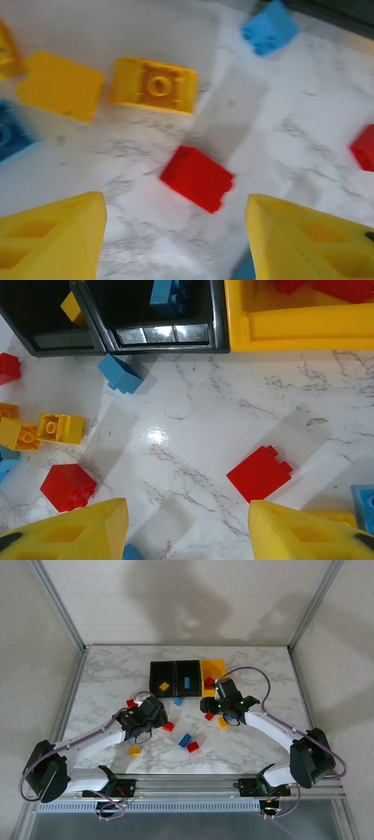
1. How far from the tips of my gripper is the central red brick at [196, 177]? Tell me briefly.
Measured from the fingertips, the central red brick at [196, 177] is 6.8 cm away.
